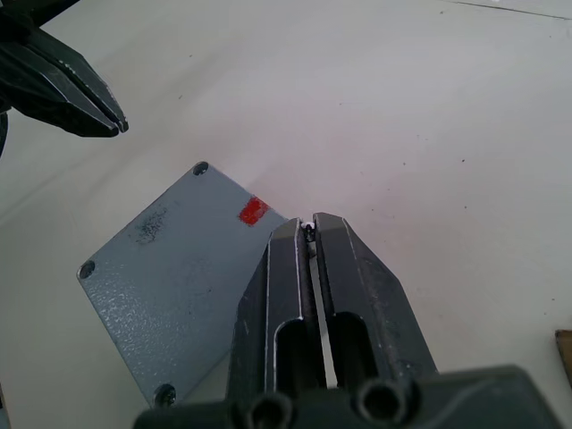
* **depth of the small screw at <307, 229>:** 0.110 meters
* **depth of the surface at <54, 111>:** 0.137 meters
* **depth of the surface at <186, 177>:** 0.149 meters
* **depth of the surface at <234, 199>:** 0.137 meters
* **depth of the surface at <253, 242>:** 0.122 meters
* **depth of the surface at <298, 317>:** 0.062 meters
* **d_depth(the surface at <528, 329>, the surface at <313, 320>):** 0.064 meters
